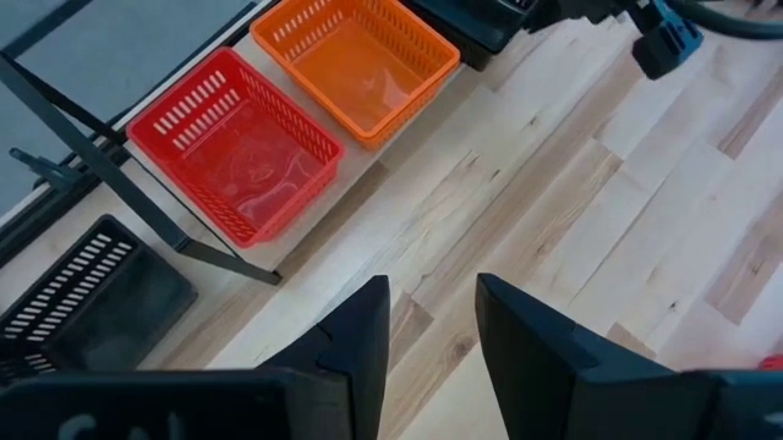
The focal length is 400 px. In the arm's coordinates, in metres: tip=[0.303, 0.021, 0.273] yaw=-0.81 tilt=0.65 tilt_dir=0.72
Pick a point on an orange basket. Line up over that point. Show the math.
Orange basket: pixel (355, 48)
Going straight down, the gripper lands at: (398, 330)
Error right in the picture ≈ -0.045 m
Error up in the picture ≈ 0.279 m
Picture right, in the arm's axes = (cos(yaw), sin(yaw)) = (cos(-0.81), sin(-0.81)) = (0.689, -0.724)
Picture up, in the arm's axes = (-sin(yaw), cos(yaw)) = (0.724, 0.689)
Move = error right * picture right + error up * picture up = -0.045 * (0.689, -0.724) + 0.279 * (0.724, 0.689) = (0.171, 0.225) m
New position = tip + move = (0.303, 0.021) + (0.171, 0.225) = (0.474, 0.246) m
Distance to move = sqrt(0.171^2 + 0.225^2) = 0.283 m
Lined up already (within 0.02 m)? 0.283 >= 0.02, so no
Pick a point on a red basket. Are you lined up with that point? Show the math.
Red basket: pixel (226, 135)
Going straight down, the gripper lands at: (398, 330)
Error right in the picture ≈ -0.169 m
Error up in the picture ≈ 0.184 m
Picture right, in the arm's axes = (cos(yaw), sin(yaw)) = (cos(-0.81), sin(-0.81)) = (0.689, -0.724)
Picture up, in the arm's axes = (-sin(yaw), cos(yaw)) = (0.724, 0.689)
Move = error right * picture right + error up * picture up = -0.169 * (0.689, -0.724) + 0.184 * (0.724, 0.689) = (0.017, 0.249) m
New position = tip + move = (0.303, 0.021) + (0.017, 0.249) = (0.320, 0.270) m
Distance to move = sqrt(0.017^2 + 0.249^2) = 0.250 m
Lined up (within 0.02 m)? 0.250 >= 0.02, so no
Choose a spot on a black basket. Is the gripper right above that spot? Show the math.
Black basket: pixel (480, 23)
Going straight down, the gripper lands at: (398, 330)
Error right in the picture ≈ 0.074 m
Error up in the picture ≈ 0.269 m
Picture right, in the arm's axes = (cos(yaw), sin(yaw)) = (cos(-0.81), sin(-0.81)) = (0.689, -0.724)
Picture up, in the arm's axes = (-sin(yaw), cos(yaw)) = (0.724, 0.689)
Move = error right * picture right + error up * picture up = 0.074 * (0.689, -0.724) + 0.269 * (0.724, 0.689) = (0.246, 0.132) m
New position = tip + move = (0.303, 0.021) + (0.246, 0.132) = (0.549, 0.153) m
Distance to move = sqrt(0.246^2 + 0.132^2) = 0.279 m
Lined up (within 0.02 m)? 0.279 >= 0.02, so no
